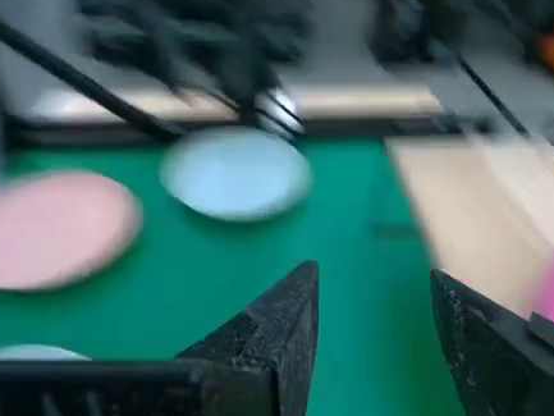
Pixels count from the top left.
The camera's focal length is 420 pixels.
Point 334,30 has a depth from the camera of 291 centimetres.
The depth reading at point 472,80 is 245 centimetres.
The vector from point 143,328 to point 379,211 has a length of 33 centimetres.
